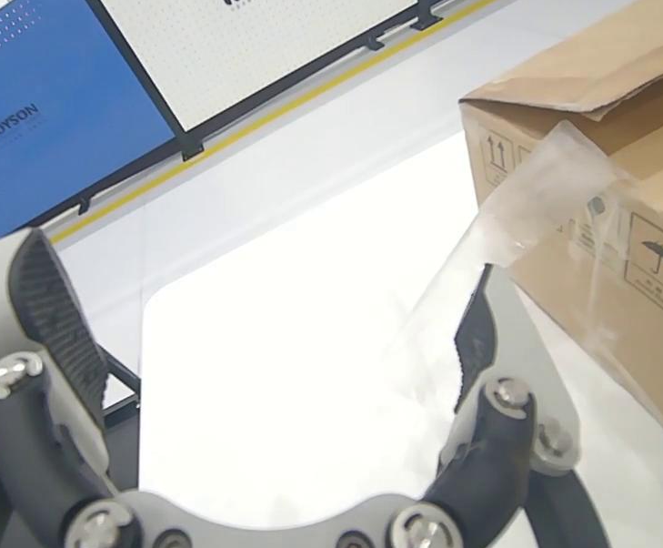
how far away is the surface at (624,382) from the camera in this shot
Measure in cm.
Approx. 29.6 cm
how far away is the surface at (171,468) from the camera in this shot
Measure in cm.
Approx. 37.2 cm
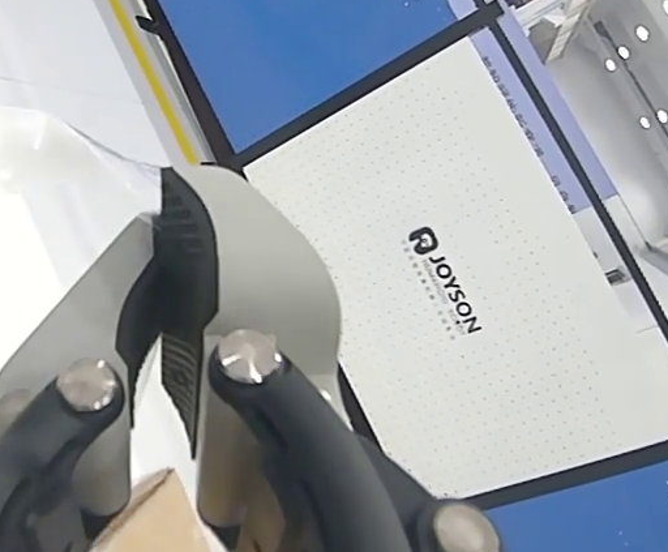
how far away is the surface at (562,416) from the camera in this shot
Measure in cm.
Approx. 227.8 cm
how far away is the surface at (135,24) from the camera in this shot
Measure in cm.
Approx. 230.1 cm
